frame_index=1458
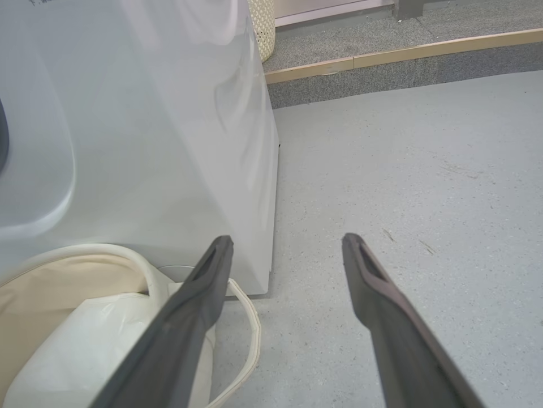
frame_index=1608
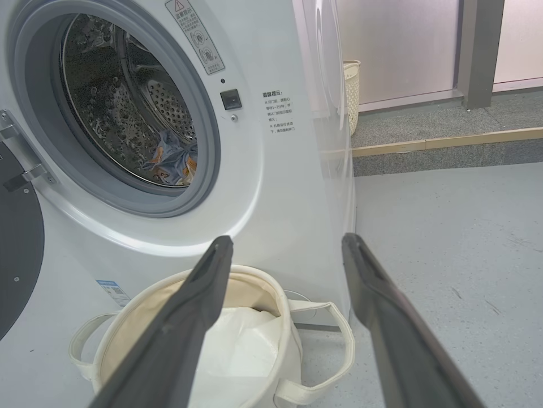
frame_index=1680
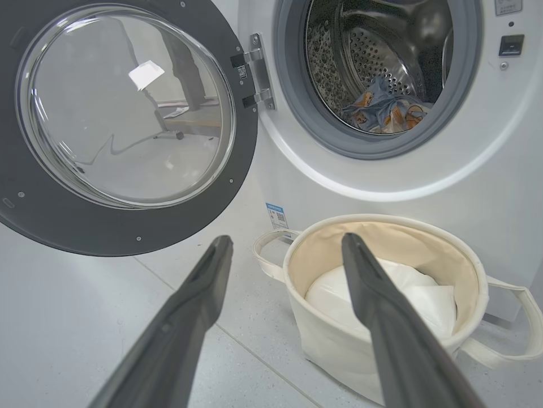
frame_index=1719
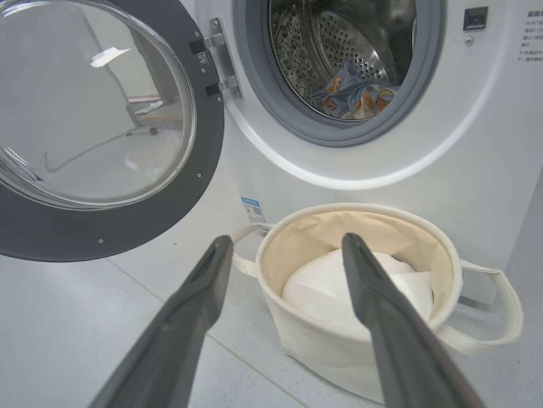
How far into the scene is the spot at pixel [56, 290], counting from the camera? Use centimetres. roughly 93.1cm
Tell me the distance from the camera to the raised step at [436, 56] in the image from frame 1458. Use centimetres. roughly 77.5cm
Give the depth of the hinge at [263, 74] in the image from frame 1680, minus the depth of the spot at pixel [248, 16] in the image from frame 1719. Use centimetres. 9.9cm
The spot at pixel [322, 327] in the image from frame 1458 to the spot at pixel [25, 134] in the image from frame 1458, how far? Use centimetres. roughly 44.2cm
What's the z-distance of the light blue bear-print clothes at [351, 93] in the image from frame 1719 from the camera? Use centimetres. roughly 54.3cm
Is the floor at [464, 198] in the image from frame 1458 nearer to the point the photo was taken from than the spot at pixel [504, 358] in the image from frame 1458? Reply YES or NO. NO
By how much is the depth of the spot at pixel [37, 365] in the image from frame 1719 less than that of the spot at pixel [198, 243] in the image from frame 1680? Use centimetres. 30.1cm
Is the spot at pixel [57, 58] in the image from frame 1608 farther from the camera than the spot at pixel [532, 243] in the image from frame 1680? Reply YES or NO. YES
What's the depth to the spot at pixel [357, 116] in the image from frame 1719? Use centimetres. roughly 55.2cm
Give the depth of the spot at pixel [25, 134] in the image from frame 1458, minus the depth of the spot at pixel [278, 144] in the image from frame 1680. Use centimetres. -38.3cm
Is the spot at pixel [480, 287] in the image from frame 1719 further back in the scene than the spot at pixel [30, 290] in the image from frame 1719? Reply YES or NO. NO
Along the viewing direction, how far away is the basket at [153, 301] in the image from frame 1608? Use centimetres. roughly 52.5cm
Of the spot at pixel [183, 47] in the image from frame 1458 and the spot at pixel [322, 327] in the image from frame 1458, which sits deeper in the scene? the spot at pixel [322, 327] in the image from frame 1458
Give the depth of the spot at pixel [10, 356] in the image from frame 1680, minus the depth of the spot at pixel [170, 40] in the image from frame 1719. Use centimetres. 31.3cm
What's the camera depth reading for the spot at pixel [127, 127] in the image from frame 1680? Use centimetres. roughly 44.4cm
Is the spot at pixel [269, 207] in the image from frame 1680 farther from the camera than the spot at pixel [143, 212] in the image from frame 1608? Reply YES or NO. YES
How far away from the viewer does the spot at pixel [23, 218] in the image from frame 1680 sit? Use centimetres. roughly 38.5cm
